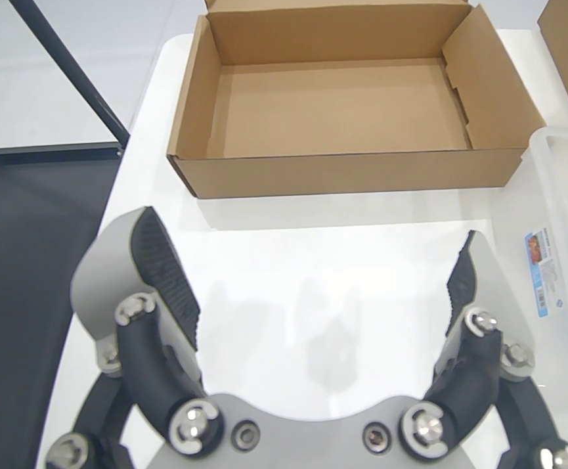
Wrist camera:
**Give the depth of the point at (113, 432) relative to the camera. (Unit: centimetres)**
8.0 centimetres

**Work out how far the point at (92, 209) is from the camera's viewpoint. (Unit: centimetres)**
46.9 centimetres

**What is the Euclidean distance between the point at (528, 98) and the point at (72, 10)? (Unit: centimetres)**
195.6 centimetres

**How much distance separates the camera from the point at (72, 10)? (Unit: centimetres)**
142.3 centimetres

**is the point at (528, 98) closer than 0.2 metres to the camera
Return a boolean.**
false

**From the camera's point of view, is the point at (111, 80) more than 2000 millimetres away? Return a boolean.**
false

